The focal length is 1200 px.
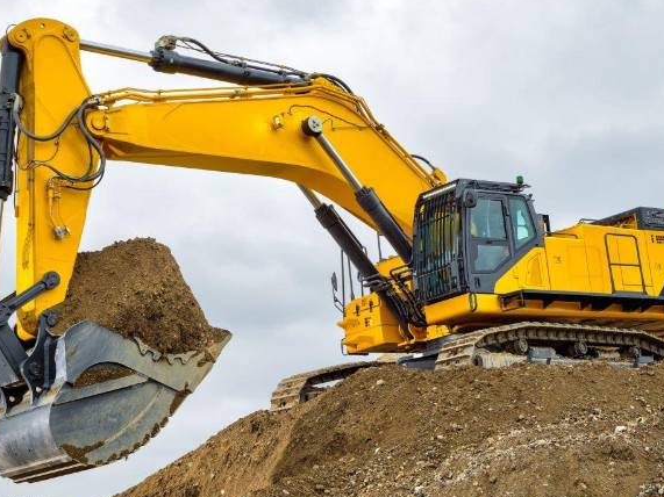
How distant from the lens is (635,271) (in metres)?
14.3

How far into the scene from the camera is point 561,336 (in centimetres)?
1316

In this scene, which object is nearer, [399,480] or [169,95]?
[399,480]

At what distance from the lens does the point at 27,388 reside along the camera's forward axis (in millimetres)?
9485

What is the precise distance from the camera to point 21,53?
10.6 m

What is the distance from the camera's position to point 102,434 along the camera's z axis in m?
9.25

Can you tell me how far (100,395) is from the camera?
9315mm

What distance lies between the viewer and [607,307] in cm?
1398

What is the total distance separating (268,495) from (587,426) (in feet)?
8.50

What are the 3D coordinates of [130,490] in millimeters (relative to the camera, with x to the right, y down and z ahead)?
(-2124, 2560, 12703)

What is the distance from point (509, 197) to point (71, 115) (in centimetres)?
526

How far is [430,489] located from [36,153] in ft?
14.6

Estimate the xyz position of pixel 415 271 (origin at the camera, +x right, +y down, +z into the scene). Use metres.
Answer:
(0.96, 0.26, 13.72)

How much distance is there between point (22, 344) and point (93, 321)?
61cm

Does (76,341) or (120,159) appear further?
(120,159)

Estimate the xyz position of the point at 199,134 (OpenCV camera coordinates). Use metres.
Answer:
(-1.29, -1.12, 11.73)

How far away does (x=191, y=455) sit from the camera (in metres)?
12.9

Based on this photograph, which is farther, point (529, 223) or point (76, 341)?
point (529, 223)

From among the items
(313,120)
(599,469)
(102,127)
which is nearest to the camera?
(599,469)

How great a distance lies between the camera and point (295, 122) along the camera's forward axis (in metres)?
12.8

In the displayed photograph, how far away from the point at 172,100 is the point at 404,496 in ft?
15.7

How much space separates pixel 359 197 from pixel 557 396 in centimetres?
355

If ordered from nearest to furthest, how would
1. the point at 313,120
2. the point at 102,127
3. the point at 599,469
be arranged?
the point at 599,469
the point at 102,127
the point at 313,120
